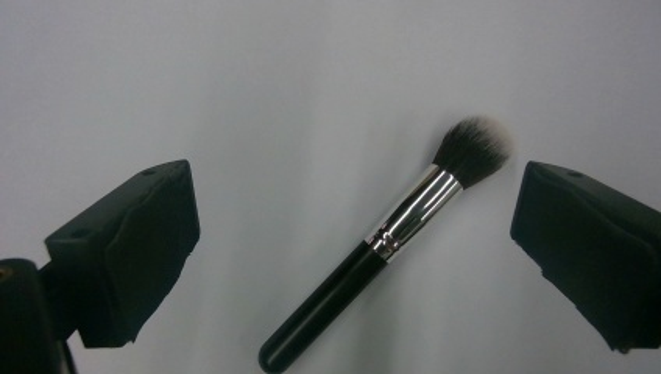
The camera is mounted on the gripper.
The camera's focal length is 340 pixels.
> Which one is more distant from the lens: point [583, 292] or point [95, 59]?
point [95, 59]
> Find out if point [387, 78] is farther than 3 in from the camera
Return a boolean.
true
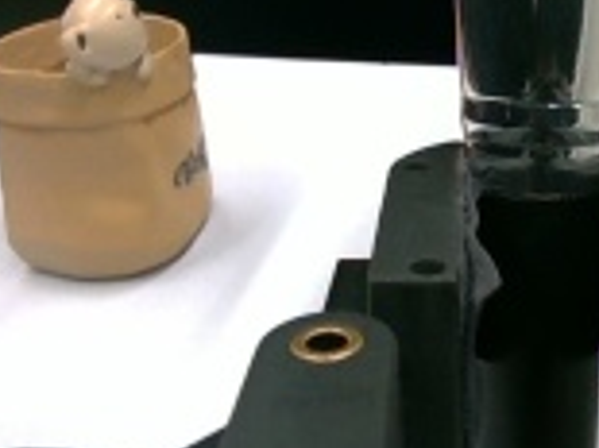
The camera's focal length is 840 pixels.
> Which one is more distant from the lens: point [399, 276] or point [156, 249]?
point [156, 249]
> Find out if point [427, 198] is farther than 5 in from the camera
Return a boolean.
false
